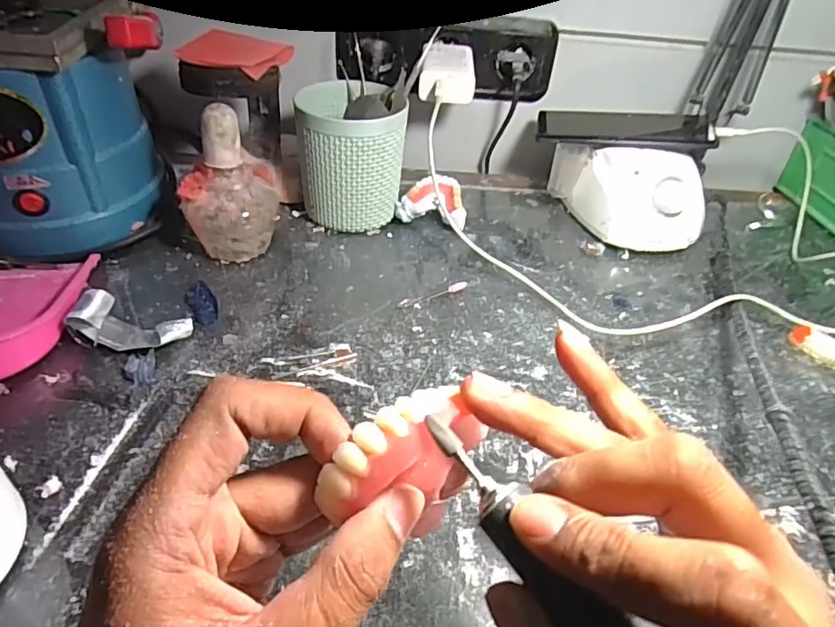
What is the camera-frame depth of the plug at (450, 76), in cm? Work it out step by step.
Edge pixels: (446, 43), (446, 103)
Real size across the view: about 5.7 cm
Size in the image = 103 - 43 = 60 px
Focal length: about 560 px
Depth = focal length * real size / size in the image = 560 * 5.7 / 60 = 53.2 cm
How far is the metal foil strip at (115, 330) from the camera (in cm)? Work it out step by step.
Edge pixels: (76, 302), (187, 338)
Real size across the view: about 7.9 cm
Size in the image = sqrt((187 - 76)^2 + (338 - 302)^2) = 117 px
Depth = focal length * real size / size in the image = 560 * 7.9 / 117 = 37.8 cm
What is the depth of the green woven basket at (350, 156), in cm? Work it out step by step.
Edge pixels: (344, 80), (344, 232)
Real size across the view: about 13.7 cm
Size in the image = 232 - 80 = 152 px
Depth = focal length * real size / size in the image = 560 * 13.7 / 152 = 50.5 cm
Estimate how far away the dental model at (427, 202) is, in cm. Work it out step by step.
Edge pixels: (395, 211), (466, 211)
Real size across the view: about 6.7 cm
Size in the image = 466 - 395 = 71 px
Depth = focal length * real size / size in the image = 560 * 6.7 / 71 = 52.8 cm
